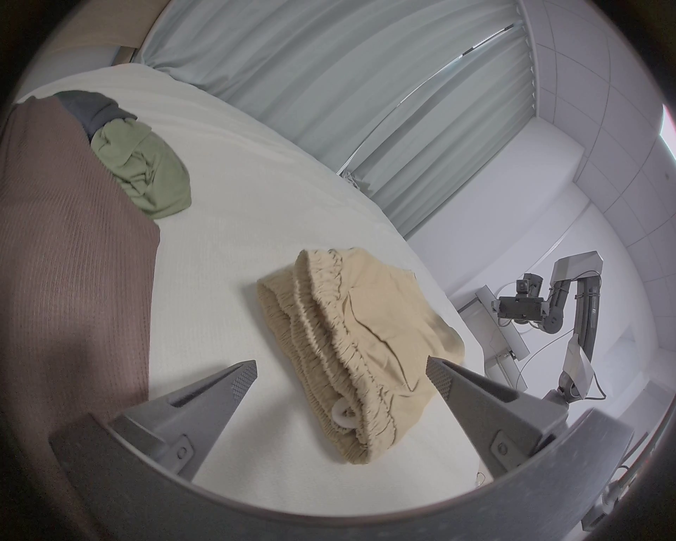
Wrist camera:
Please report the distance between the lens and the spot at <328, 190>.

The picture puts the spot at <328, 190> at a depth of 59.2 centimetres.

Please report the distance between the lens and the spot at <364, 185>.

The picture puts the spot at <364, 185> at a depth of 141.2 centimetres.

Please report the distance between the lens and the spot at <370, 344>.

The picture puts the spot at <370, 344> at a depth of 15.2 centimetres.

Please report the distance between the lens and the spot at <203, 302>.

The picture puts the spot at <203, 302> at a depth of 11.0 centimetres.

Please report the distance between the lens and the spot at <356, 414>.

The picture puts the spot at <356, 414> at a depth of 9.5 centimetres.

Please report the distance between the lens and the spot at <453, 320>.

The picture puts the spot at <453, 320> at a depth of 68.8 centimetres.

